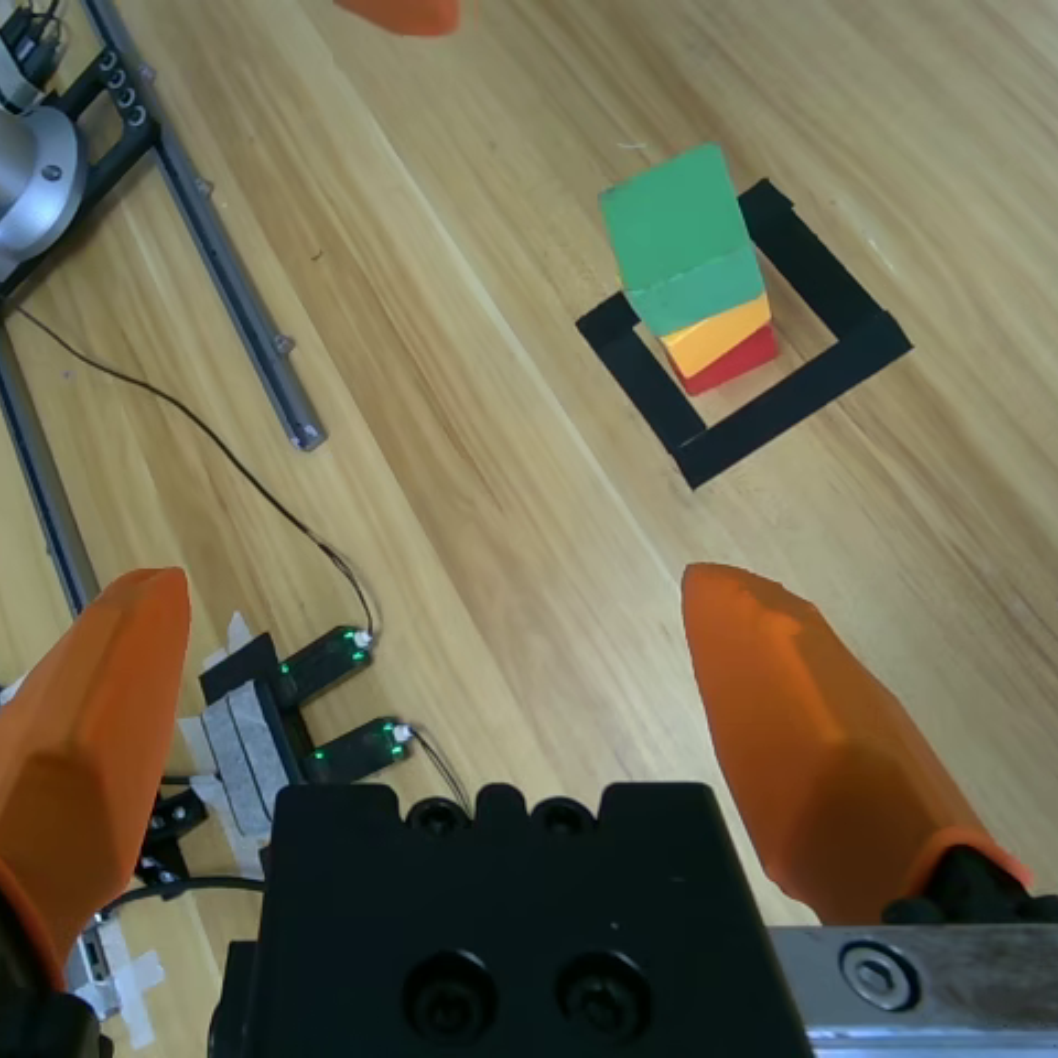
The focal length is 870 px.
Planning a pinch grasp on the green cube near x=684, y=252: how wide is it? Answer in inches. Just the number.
1.6

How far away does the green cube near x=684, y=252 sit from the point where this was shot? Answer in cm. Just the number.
27.4

